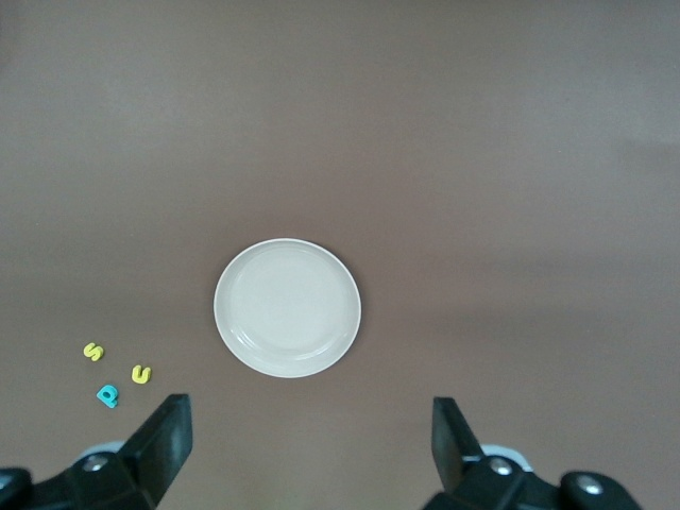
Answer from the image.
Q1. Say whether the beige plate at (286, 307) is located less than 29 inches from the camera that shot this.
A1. yep

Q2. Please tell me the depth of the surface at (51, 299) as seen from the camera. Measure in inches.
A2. Somewhere near 23.1 inches.

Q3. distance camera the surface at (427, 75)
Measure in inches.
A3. Maybe 20.1 inches.

